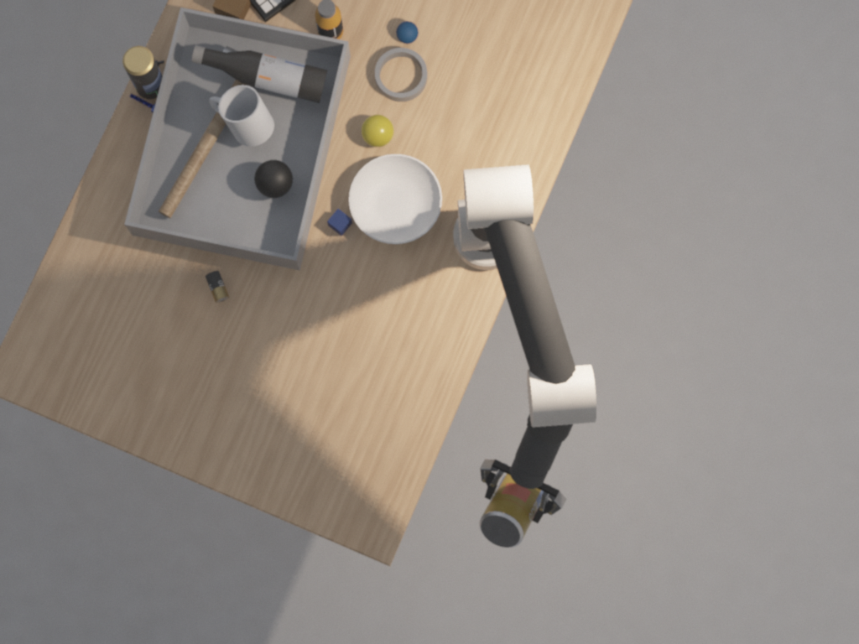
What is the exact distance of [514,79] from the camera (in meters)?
2.998

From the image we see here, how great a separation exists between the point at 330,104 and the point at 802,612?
63.36 inches

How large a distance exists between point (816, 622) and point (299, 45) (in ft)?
5.629

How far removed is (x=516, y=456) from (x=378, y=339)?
40.6 cm

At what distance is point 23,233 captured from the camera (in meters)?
3.867

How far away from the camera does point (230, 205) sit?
2.953 metres

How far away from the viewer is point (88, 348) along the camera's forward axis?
114.49 inches

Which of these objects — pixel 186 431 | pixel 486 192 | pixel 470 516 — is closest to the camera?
pixel 486 192

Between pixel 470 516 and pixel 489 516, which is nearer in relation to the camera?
pixel 489 516

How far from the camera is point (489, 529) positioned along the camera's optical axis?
8.772 ft

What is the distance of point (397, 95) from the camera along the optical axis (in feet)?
9.739

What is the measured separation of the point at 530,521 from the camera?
8.805ft

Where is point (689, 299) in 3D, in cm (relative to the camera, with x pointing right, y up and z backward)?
(58.8, 5.0, -382.7)

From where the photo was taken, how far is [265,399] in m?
2.889

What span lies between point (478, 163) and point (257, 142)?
38.8 cm

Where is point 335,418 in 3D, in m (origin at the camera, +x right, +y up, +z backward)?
(-0.159, -0.165, -2.881)

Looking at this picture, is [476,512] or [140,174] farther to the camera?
[476,512]

